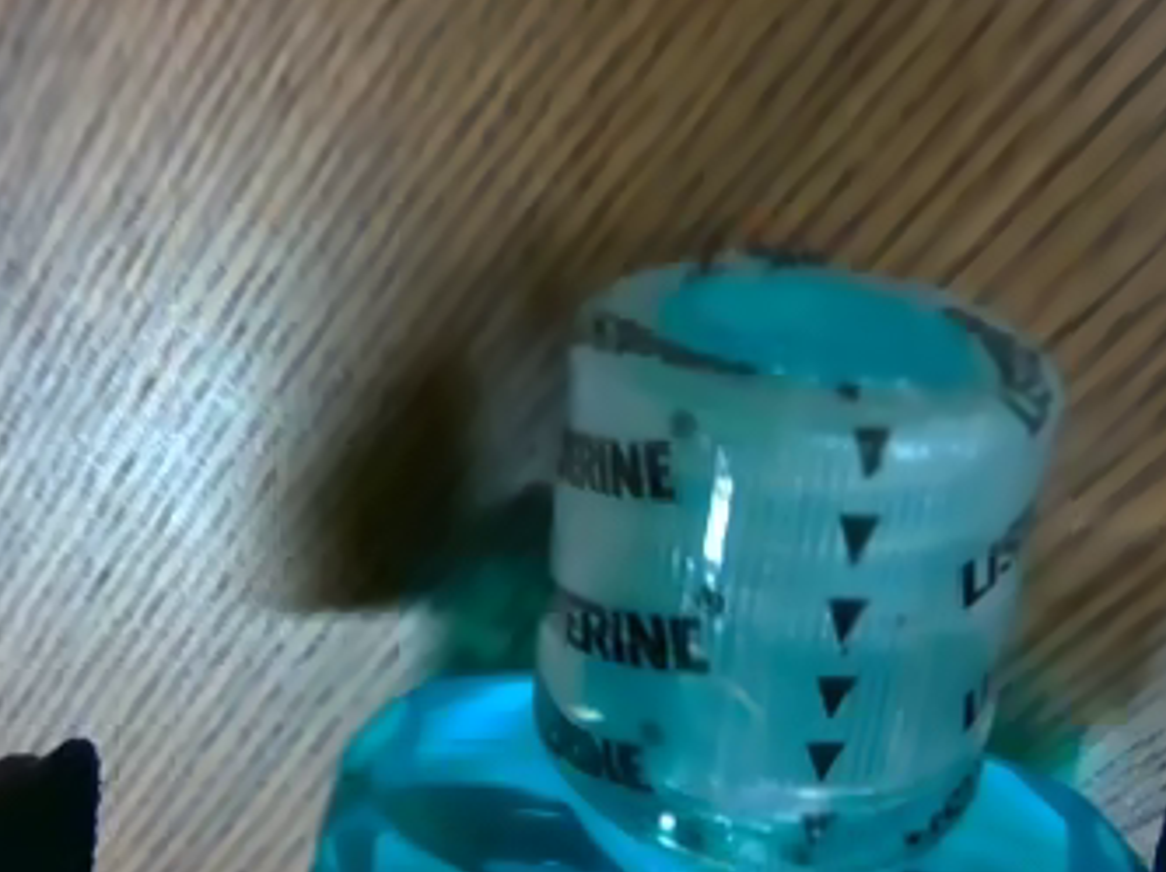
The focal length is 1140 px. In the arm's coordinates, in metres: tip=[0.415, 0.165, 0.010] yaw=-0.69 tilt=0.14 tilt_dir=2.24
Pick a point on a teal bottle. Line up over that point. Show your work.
Teal bottle: pixel (688, 828)
Where the gripper would land: (609, 817)
Error right in the image: about 0.007 m
Error up in the image: about 0.009 m
Image right, in the arm's axes = (cos(yaw), sin(yaw)) = (cos(-0.69), sin(-0.69)) = (0.771, -0.637)
Image up, in the arm's axes = (-sin(yaw), cos(yaw)) = (0.637, 0.771)
Move = error right * image right + error up * image up = 0.007 * (0.771, -0.637) + 0.009 * (0.637, 0.771) = (0.011, 0.002) m
Goal = tip + move = (0.415, 0.165) + (0.011, 0.002) = (0.426, 0.167) m
Distance to move = sqrt(0.011^2 + 0.002^2) = 0.011 m
Lined up already (within 0.02 m)? 0.011 < 0.02, so yes
